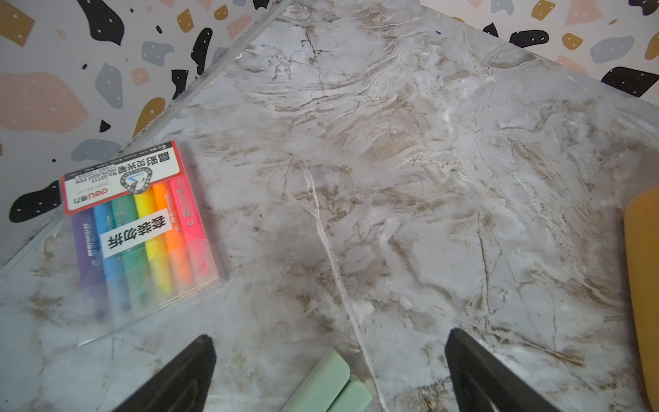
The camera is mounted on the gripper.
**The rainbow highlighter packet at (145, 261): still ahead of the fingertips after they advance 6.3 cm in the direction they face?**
Yes.

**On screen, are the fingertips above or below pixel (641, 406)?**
Above.

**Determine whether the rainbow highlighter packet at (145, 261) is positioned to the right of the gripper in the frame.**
No.

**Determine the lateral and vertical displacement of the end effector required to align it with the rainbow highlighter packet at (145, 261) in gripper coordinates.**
Left by 14.0 cm; down by 2.3 cm.

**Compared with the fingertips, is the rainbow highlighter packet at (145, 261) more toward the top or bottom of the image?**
Top.

